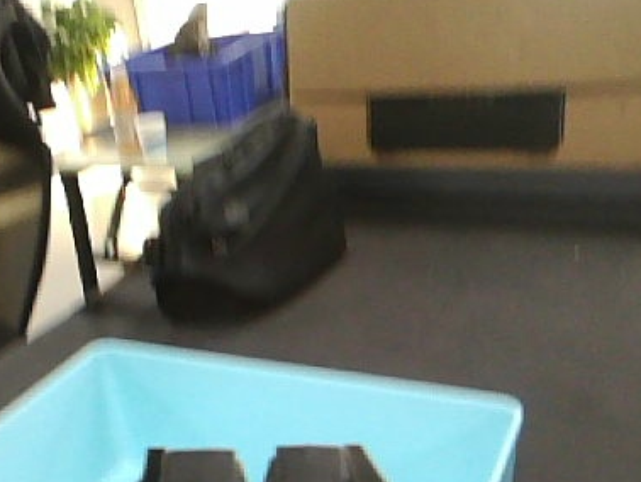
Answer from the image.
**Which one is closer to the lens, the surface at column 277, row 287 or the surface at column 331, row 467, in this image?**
I'd say the surface at column 331, row 467.

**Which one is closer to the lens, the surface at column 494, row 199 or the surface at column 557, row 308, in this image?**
I'd say the surface at column 557, row 308.

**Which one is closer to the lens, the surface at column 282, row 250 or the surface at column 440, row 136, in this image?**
I'd say the surface at column 282, row 250.

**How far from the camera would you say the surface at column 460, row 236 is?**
It's roughly 108 centimeters from the lens.

